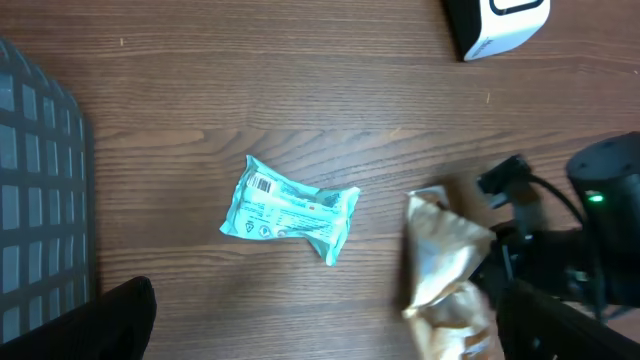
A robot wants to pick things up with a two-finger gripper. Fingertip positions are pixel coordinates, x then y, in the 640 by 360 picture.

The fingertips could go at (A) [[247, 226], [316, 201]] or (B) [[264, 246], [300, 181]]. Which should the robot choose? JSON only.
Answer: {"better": "B", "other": "too_narrow"}

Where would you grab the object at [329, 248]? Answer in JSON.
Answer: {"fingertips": [[276, 248], [298, 177]]}

